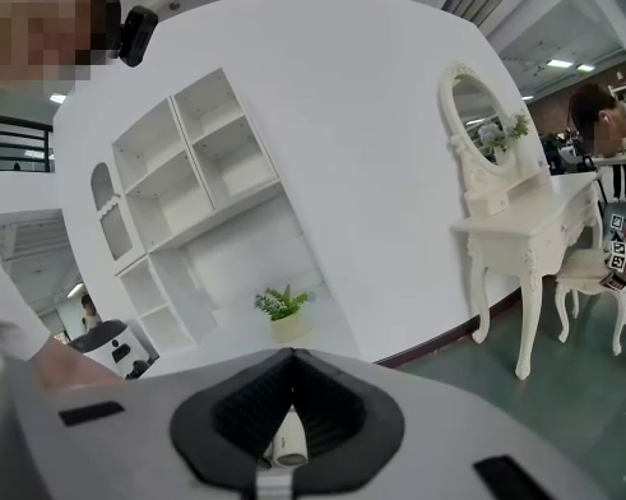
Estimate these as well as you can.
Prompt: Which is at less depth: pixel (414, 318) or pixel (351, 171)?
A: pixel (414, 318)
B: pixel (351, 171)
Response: B: pixel (351, 171)

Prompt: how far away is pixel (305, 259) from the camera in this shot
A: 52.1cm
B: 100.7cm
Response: B: 100.7cm

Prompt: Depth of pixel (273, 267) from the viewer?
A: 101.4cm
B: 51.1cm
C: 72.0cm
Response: A: 101.4cm

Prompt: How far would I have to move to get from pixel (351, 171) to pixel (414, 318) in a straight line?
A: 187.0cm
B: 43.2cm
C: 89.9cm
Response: C: 89.9cm

